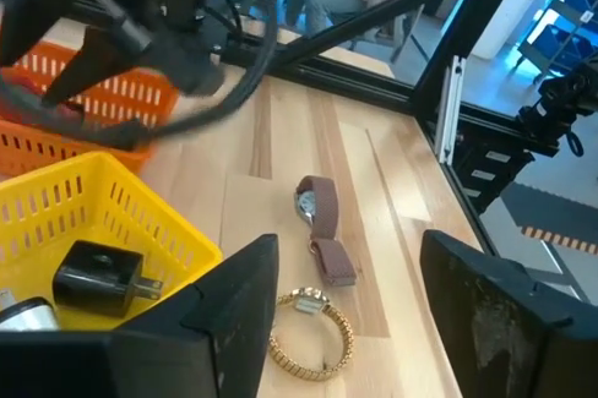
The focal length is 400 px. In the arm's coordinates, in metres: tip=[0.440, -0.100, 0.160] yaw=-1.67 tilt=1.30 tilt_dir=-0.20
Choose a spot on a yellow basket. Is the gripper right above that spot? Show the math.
Yellow basket: pixel (1, 233)
Going straight down, the gripper lands: below the image
Error right in the image ≈ -0.153 m
Error up in the image ≈ 0.084 m
Image right, in the arm's axes = (cos(yaw), sin(yaw)) = (cos(-1.67), sin(-1.67)) = (-0.099, -0.995)
Image up, in the arm's axes = (-sin(yaw), cos(yaw)) = (0.995, -0.099)
Move = error right × image right + error up × image up = -0.153 × (-0.099, -0.995) + 0.084 × (0.995, -0.099) = (0.099, 0.144) m
Goal = tip + move = (0.440, -0.100) + (0.099, 0.144) = (0.539, 0.044) m
Length of the move = √(0.099² + 0.144²) = 0.175 m
Lined up (within 0.02 m)? 0.175 ≥ 0.02, so no
